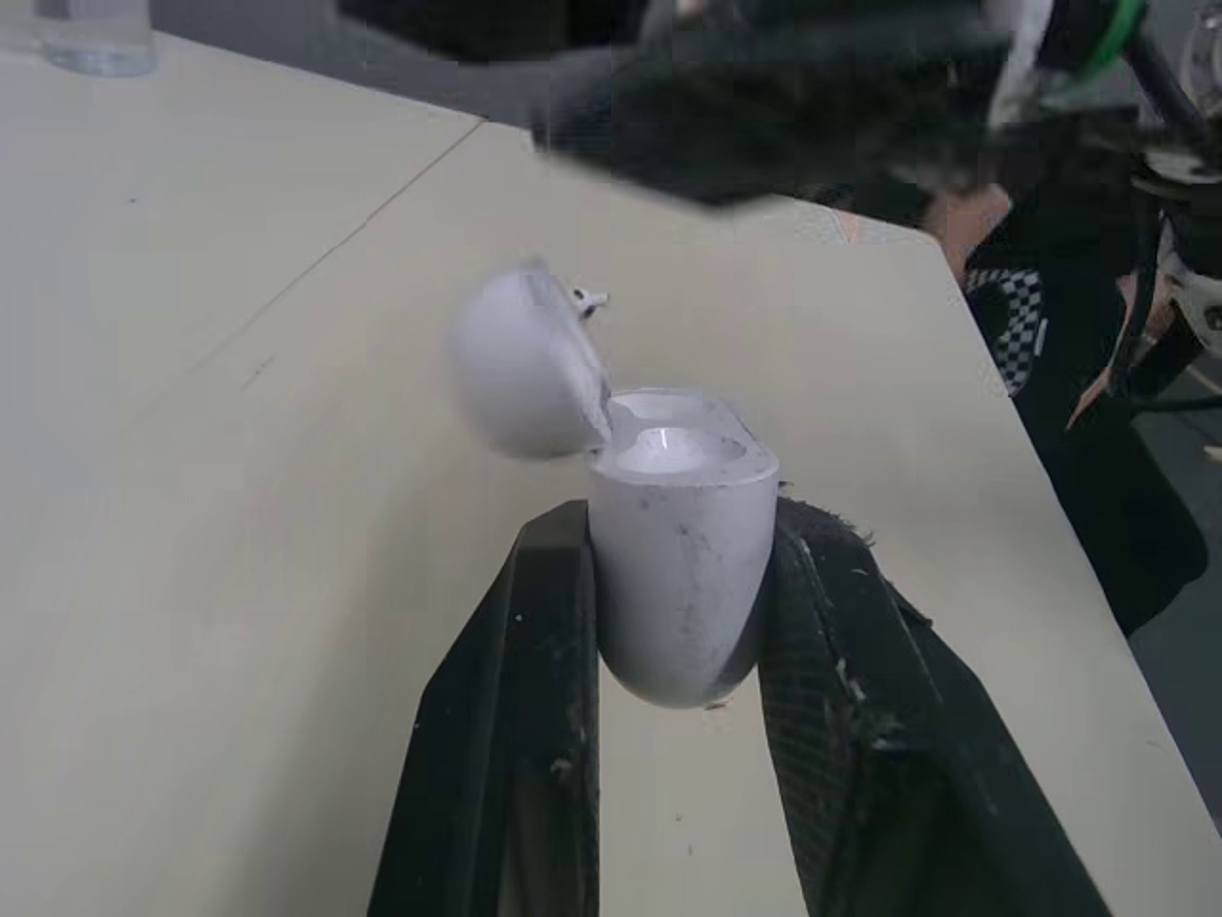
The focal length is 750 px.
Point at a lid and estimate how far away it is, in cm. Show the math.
Pixel: (527, 373)
Edges: (499, 276), (552, 455)
Apparent span = √((552 − 499)² + (455 − 276)²) = 187 px
Real span ≈ 1.9 cm
Distance from the camera = focal length × real span ÷ apparent span = 750 × 1.9 ÷ 187 = 7.6 cm
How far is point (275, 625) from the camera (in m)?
0.215
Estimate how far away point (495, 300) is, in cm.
7.4
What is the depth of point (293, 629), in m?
0.216
